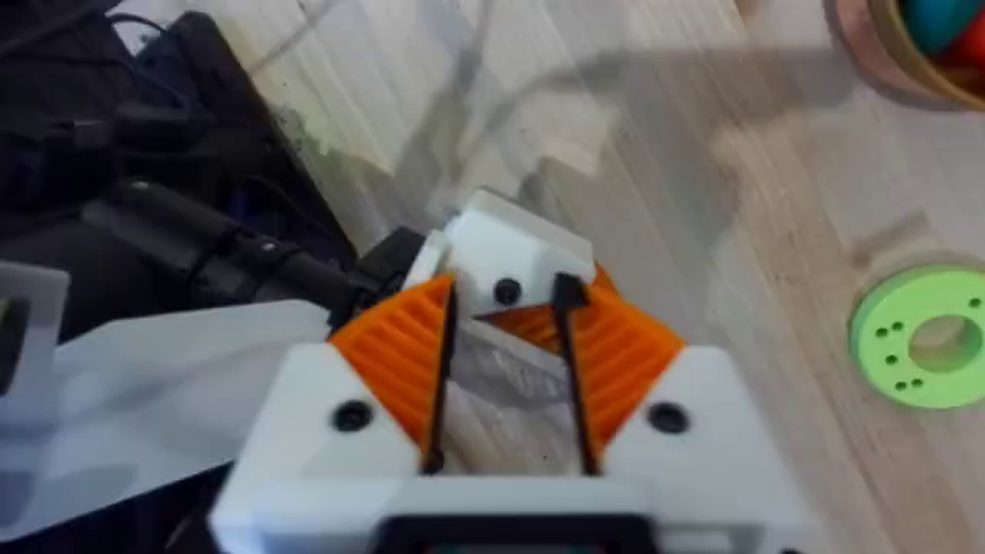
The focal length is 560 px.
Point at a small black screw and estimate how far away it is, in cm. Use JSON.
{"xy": [354, 414], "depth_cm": 12.1}
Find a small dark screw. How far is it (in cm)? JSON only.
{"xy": [508, 291], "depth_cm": 20.2}
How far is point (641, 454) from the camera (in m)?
0.111
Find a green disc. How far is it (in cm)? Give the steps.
Position in the image: (921, 363)
Edges: (917, 268), (917, 405)
Apparent span = 405 - 268 = 137 px
True span ≈ 8.5 cm
Distance = focal length × true span / apparent span = 560 × 8.5 / 137 = 34.7 cm
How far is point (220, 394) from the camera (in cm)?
19.0
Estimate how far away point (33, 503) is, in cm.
15.3
